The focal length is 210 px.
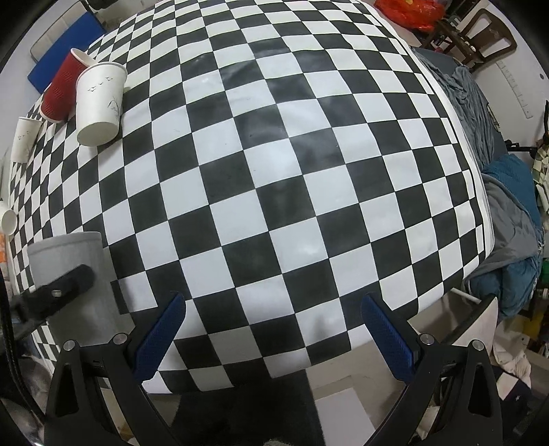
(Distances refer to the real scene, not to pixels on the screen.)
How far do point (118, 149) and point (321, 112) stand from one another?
9.00 inches

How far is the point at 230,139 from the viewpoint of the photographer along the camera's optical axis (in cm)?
18.3

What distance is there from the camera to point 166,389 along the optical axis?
0.18 m

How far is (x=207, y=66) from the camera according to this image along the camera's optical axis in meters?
0.18

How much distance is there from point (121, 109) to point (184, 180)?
147mm

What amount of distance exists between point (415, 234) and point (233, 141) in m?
0.21

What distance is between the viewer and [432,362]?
0.05 metres

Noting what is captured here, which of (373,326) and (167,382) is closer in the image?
(373,326)

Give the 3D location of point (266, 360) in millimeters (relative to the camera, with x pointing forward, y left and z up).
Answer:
(185, 7, -128)

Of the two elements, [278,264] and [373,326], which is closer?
[373,326]

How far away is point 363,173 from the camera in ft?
0.61

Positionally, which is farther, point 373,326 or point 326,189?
point 326,189

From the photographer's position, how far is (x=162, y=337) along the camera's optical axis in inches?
3.07

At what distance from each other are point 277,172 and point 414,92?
0.23 m

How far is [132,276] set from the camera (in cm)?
18.3

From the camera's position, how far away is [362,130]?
0.18 metres

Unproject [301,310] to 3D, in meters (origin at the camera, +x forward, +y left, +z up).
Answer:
(0.185, -0.027, -0.072)
